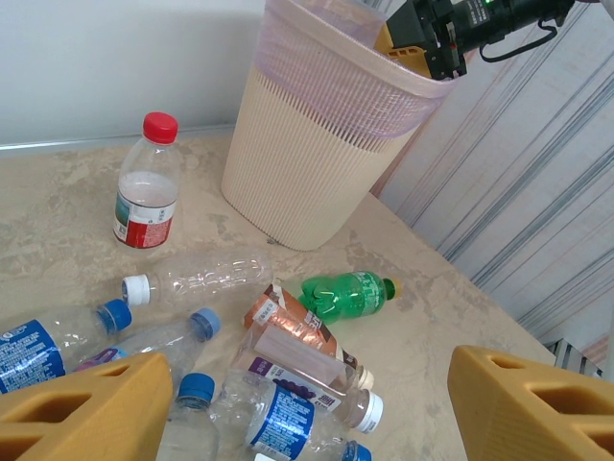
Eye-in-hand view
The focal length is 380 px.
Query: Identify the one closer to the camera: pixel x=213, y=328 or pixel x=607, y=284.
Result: pixel x=213, y=328
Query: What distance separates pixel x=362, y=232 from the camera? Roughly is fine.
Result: 69 cm
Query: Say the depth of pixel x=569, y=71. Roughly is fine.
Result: 60 cm
